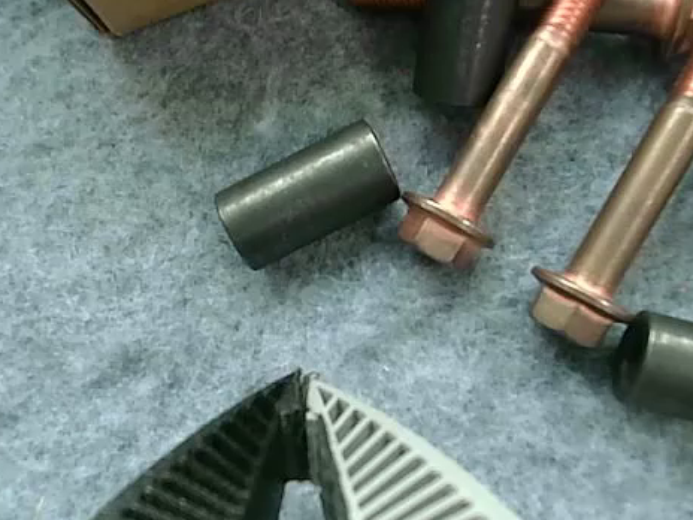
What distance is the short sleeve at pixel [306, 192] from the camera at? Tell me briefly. That's 13.0 cm.
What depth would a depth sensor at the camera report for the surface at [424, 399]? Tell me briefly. About 13.6 cm from the camera.
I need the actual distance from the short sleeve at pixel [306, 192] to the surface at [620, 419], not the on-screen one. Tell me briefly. Just about 7.6 cm.
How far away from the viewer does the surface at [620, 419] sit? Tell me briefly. Estimated at 13.2 cm.
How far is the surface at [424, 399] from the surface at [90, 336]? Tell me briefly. Looks like 7.4 cm.
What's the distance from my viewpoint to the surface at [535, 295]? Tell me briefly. Its depth is about 13.8 cm.
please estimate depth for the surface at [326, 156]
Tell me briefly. 13.1 cm or so.
